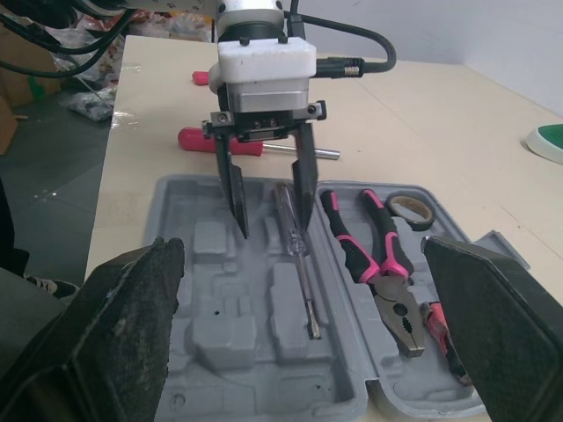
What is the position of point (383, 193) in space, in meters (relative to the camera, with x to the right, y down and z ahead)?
(0.093, -0.015, 0.314)

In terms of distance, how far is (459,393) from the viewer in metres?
0.183

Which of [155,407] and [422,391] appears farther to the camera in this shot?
[422,391]

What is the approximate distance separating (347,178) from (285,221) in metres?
0.115

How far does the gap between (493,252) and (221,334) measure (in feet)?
0.475

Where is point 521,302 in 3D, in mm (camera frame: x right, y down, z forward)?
(43, 17, 62)

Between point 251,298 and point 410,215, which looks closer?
point 251,298

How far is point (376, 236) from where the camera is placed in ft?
0.888

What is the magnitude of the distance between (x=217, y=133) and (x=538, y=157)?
48.1cm

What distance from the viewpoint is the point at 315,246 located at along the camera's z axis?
241mm

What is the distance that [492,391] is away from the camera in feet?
0.226

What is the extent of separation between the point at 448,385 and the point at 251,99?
0.607 ft

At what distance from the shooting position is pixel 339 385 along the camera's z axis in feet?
0.568

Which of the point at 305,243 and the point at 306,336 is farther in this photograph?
the point at 305,243

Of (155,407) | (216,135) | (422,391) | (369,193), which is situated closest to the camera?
(155,407)

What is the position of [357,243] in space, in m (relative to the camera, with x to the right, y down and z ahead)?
(0.055, 0.024, 0.254)

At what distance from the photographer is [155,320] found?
75 mm

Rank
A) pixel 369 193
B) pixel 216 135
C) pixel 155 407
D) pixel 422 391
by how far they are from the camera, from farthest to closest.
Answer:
pixel 369 193
pixel 216 135
pixel 422 391
pixel 155 407

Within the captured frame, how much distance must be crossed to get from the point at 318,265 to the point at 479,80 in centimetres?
74.6

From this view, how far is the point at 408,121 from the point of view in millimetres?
508

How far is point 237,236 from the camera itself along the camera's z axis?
9.84 inches

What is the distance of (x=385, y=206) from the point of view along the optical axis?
309 millimetres

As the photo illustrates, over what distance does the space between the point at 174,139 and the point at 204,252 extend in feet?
0.614
